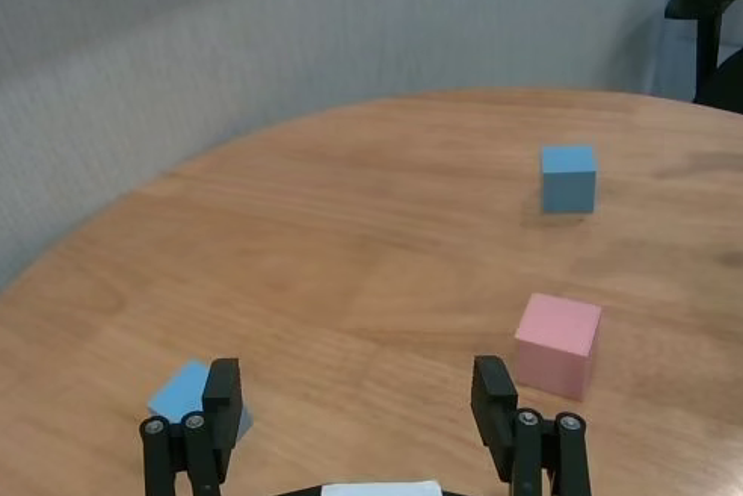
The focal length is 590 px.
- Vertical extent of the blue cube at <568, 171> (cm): 3.1
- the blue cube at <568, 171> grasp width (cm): 3.0
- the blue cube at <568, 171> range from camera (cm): 34.8
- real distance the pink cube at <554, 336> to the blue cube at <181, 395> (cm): 16.5
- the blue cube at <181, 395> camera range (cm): 26.5
